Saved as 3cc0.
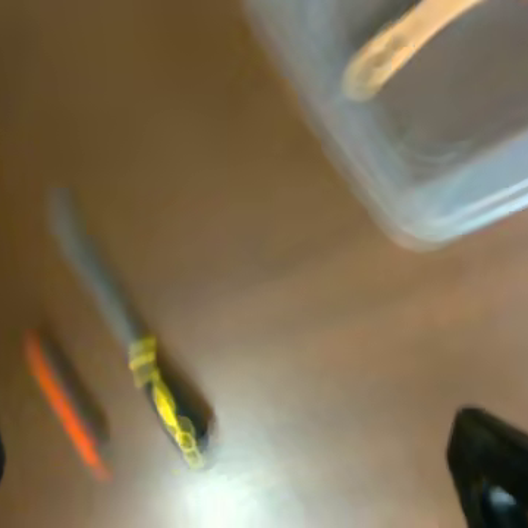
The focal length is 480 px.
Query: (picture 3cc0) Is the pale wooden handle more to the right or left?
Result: Right.
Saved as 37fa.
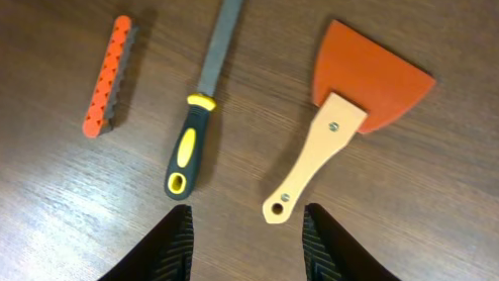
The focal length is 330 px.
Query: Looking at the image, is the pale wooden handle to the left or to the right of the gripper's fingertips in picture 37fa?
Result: Right.
